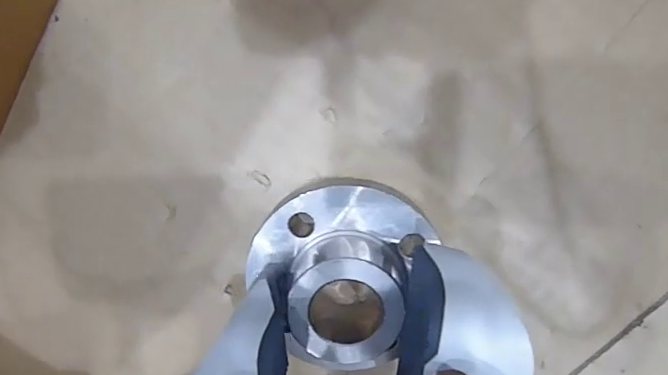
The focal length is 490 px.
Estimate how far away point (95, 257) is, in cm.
14.4
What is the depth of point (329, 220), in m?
0.137
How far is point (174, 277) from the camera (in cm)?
14.6
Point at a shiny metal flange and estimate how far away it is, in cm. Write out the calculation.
Location: (341, 294)
Edge pixels: (300, 357), (367, 185)
Apparent span = √((367 − 300)² + (357 − 185)²) = 185 px
Real span ≈ 5.2 cm
Distance = focal length × real span / apparent span = 490 × 5.2 / 185 = 13.8 cm
